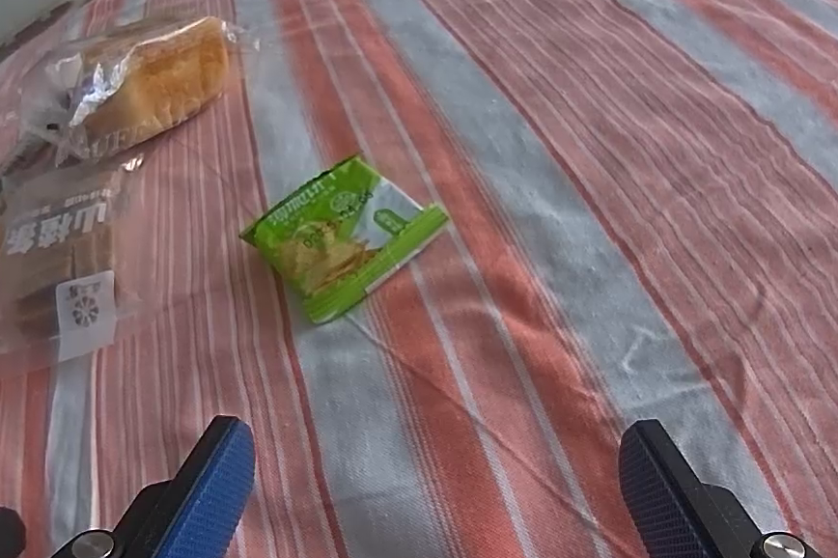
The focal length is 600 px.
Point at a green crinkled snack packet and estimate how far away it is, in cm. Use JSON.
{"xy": [343, 248], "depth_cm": 20.0}
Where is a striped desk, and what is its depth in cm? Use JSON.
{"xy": [681, 113], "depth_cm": 21.6}
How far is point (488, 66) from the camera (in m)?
0.263
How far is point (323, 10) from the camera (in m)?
0.342
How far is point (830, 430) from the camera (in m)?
0.131
